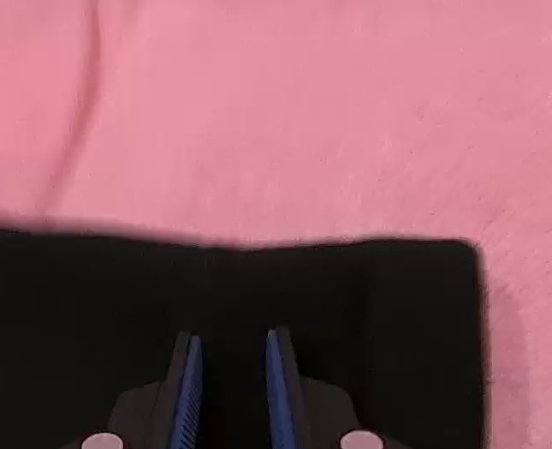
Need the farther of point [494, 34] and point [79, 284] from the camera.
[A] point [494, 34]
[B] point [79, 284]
A
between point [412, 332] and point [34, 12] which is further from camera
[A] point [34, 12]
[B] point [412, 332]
A
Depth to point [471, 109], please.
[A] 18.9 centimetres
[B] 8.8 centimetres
A
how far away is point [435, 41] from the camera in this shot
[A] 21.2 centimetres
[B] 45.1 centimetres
A
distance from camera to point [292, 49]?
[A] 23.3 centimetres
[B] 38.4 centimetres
A
